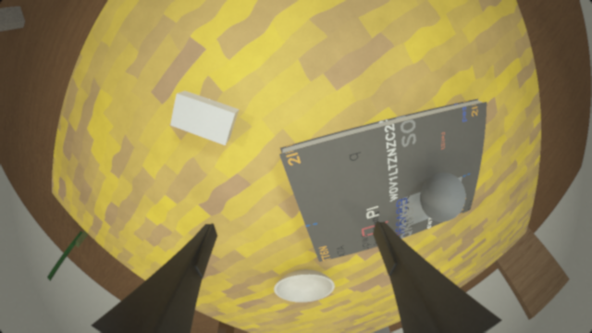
Moving straight along its axis, the tool tip reaches the level of the block at [203, 117] after 91 millimetres.
Per the wrist feed, pointing the jaws at the bowl at [303, 286] needs a move down.
The gripper-frame vertical offset from the gripper line to the block at [203, 117] comes out to 29 millimetres up.
The bowl at [303, 286] lies at roughly 287 millimetres from the camera.
Checking the surface at [456, 28] against the surface at [315, 203], the one nearer my gripper is the surface at [315, 203].
The in-plane displacement between the gripper axis and the surface at [236, 55] amounts to 46 millimetres left and 75 millimetres up.
